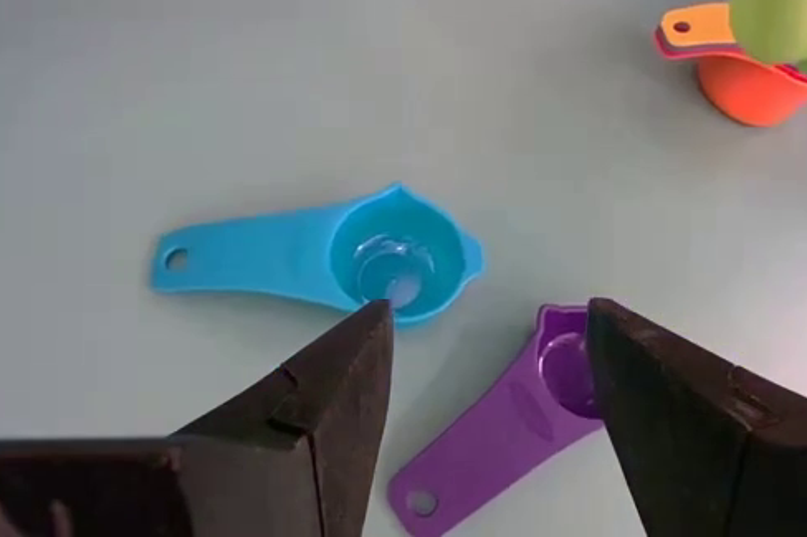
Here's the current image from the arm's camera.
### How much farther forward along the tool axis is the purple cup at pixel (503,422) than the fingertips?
3.5 inches

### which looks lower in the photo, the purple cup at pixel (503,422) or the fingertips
the purple cup at pixel (503,422)

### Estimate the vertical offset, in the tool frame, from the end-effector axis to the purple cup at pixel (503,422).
3.7 inches down

